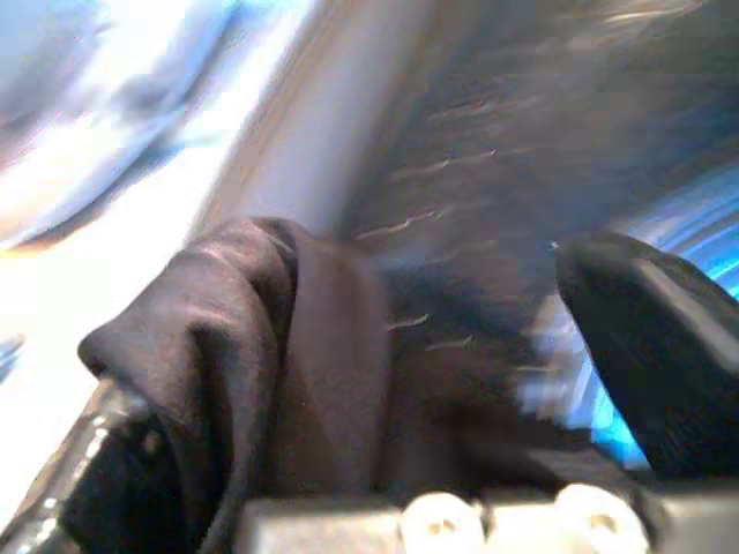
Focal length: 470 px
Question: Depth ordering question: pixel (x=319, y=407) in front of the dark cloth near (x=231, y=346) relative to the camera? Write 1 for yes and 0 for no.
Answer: 0

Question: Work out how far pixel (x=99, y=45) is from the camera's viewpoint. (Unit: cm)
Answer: 21.3cm

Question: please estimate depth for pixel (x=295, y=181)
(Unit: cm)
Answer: 21.7cm

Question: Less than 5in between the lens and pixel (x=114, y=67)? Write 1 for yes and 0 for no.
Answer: 0

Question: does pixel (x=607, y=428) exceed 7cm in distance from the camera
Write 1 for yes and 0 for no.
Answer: 1

